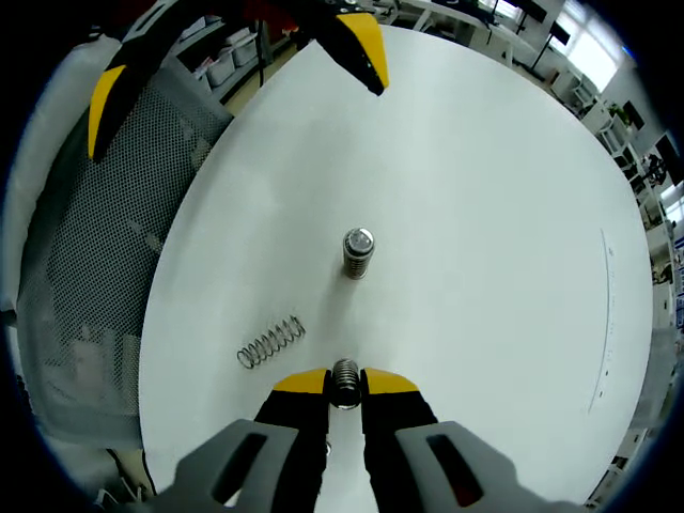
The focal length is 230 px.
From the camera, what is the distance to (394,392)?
0.080 m

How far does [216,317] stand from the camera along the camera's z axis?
155 mm

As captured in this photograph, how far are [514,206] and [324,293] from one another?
0.688 ft

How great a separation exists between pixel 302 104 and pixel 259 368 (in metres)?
0.273

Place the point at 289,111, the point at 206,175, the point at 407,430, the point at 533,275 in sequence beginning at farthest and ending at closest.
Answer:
the point at 289,111
the point at 206,175
the point at 533,275
the point at 407,430

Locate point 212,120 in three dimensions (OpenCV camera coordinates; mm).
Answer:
(-163, -175, 195)

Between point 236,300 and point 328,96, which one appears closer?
point 236,300

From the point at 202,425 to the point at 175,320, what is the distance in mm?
100

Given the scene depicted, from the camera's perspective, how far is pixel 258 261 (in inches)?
6.54

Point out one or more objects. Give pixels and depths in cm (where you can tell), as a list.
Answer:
- pin (345, 381): 10.0 cm
- grey mesh seat (95, 266)

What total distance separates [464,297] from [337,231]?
11.4 centimetres

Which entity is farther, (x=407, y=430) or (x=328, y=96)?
(x=328, y=96)

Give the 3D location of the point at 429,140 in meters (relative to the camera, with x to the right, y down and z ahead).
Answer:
(0.087, -0.130, 0.198)

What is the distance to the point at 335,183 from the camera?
183 mm

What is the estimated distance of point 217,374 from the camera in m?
0.144

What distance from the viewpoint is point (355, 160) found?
7.44 inches

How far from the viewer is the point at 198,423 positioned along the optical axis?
0.130 meters

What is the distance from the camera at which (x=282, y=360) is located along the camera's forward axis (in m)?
0.149
